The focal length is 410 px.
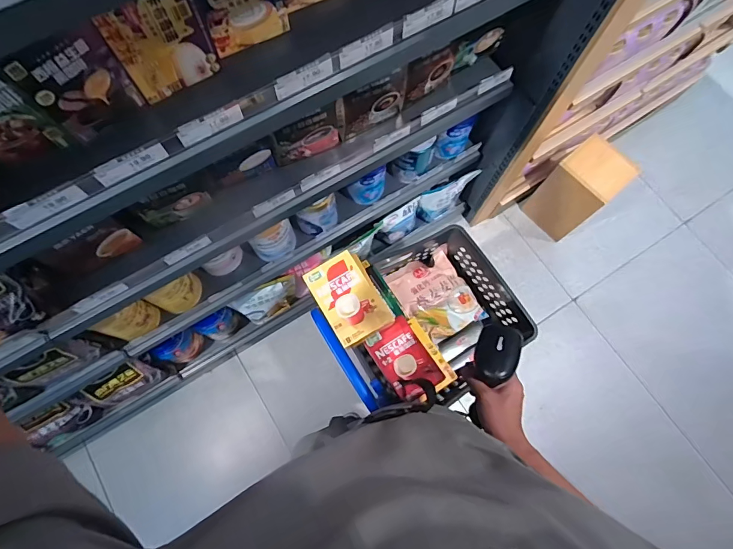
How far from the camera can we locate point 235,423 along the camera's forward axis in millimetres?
1476

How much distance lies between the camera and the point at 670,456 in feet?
4.577

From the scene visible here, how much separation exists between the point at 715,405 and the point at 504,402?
1452mm

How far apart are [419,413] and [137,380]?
1.036m

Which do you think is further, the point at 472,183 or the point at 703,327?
the point at 703,327

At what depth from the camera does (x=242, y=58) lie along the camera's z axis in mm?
681

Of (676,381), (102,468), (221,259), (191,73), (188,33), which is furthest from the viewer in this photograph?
(676,381)

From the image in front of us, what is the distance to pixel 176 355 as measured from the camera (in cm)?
125.5

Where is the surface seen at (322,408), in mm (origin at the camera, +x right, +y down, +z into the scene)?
(-166, 495, 1518)

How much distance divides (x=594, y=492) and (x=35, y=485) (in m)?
1.758

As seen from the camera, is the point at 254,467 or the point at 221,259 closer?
the point at 221,259

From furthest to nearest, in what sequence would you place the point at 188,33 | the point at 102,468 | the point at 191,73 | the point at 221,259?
the point at 102,468, the point at 221,259, the point at 191,73, the point at 188,33

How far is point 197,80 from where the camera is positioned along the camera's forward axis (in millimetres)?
652

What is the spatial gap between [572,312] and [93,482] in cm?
177.3

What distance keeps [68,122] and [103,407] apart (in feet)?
3.290

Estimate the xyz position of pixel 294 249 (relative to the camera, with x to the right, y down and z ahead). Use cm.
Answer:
(-20.9, -7.2, 118.9)

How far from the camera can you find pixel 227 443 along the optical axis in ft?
4.799

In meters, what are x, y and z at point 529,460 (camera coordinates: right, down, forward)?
(0.217, 0.249, 0.559)

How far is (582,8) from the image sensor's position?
0.805 m

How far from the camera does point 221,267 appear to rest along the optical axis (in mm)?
1142

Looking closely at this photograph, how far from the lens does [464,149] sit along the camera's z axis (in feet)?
4.152

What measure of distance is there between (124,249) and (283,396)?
0.832m
